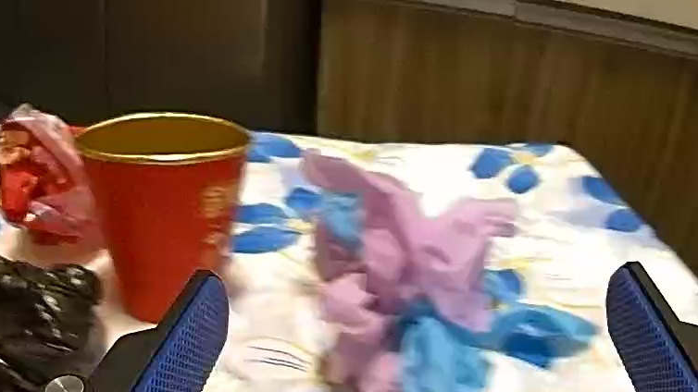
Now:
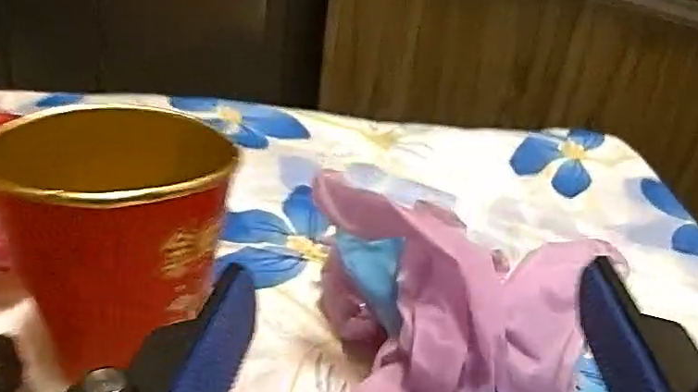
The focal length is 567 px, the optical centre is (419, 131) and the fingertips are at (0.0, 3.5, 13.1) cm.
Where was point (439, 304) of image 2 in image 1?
[383, 226]
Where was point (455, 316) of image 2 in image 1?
[393, 232]
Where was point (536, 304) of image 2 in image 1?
[449, 229]
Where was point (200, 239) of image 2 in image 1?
[228, 192]
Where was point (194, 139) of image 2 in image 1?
[223, 132]
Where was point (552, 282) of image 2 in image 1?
[462, 216]
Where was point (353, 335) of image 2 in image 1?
[333, 272]
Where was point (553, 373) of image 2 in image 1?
[465, 275]
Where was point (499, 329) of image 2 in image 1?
[422, 243]
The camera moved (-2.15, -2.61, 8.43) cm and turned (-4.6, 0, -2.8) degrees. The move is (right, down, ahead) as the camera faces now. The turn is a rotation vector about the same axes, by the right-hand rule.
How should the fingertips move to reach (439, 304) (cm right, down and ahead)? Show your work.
Same point in image 1: (383, 226)
Lens distortion: small
Corrected for the turn = (383, 226) rotated by (4.6, 0, 2.8) degrees = (380, 178)
Parallax in y = 178 - 304 = -126 px
Pixels from centre = 178 - 131 = 47 px
Depth = (focal length * move down - pixels from centre * move ahead) / parallax = (567 * (-2.61) - 47 * 8.43) / (-126) = (-1479.87 - 396.21) / (-126) = -1876.08 / (-126) = 14.9 cm
Right of the camera ~ 0.5 cm
Down from the camera ~ 4.7 cm
Offset = (right, down, depth) - fingertips = (0.5, 4.7, 14.9) - (0.0, 3.5, 13.1) = (0.5, 1.2, 1.8) cm
Would closing now pinch that exact spot? maybe
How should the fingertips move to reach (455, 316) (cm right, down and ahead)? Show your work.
Same point in image 1: (393, 232)
Lens distortion: small
Corrected for the turn = (393, 232) rotated by (4.6, 0, 2.8) degrees = (390, 184)
Parallax in y = 184 - 316 = -132 px
Pixels from centre = 184 - 131 = 53 px
Depth = (focal length * move down - pixels from centre * move ahead) / parallax = (567 * (-2.61) - 53 * 8.43) / (-132) = (-1479.87 - 446.79) / (-132) = -1926.66 / (-132) = 14.6 cm
Right of the camera ~ 1.0 cm
Down from the camera ~ 5.0 cm
Offset = (right, down, depth) - fingertips = (1.0, 5.0, 14.6) - (0.0, 3.5, 13.1) = (1.0, 1.5, 1.5) cm
Would closing now pinch that exact spot? no
